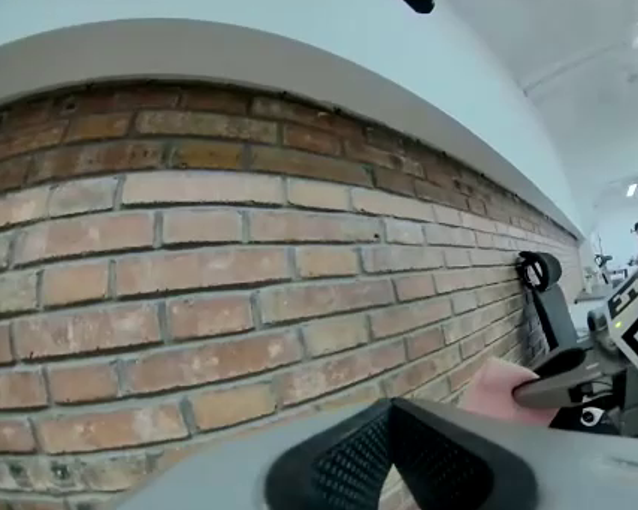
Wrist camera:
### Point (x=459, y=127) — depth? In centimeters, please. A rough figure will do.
It's about 42 cm away.

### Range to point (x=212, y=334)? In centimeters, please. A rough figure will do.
It's about 28 cm away.

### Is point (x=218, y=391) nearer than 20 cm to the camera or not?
nope

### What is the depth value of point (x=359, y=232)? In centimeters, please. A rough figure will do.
Estimated at 40 cm.

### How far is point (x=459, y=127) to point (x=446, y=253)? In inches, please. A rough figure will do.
About 12 in.

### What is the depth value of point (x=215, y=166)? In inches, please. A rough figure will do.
13 in from the camera.

